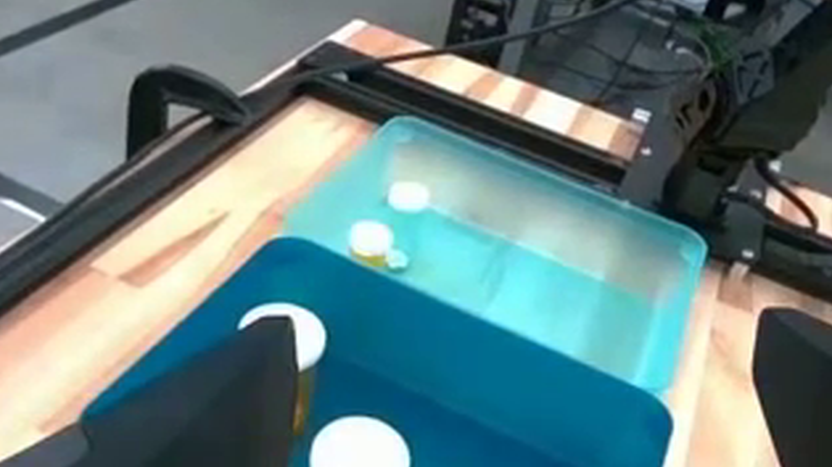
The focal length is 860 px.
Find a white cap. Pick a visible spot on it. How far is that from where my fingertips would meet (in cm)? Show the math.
Where the fingertips would meet: pixel (523, 351), depth ≈ 11.0 cm
White cap: pixel (363, 457), depth ≈ 39.9 cm
Ahead = object depth − fingertip depth = 39.9 − 11.0 = 28.9 cm
Right of the fingertips ≈ -4.8 cm
Down from the fingertips ≈ 10.1 cm
Straight-line distance = √(ahead² + right² + down²) = √(28.9² + (-4.8)² + 10.1²) = 31.0 cm
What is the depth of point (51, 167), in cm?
210.7
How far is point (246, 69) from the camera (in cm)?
270.3
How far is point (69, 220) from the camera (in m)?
0.567
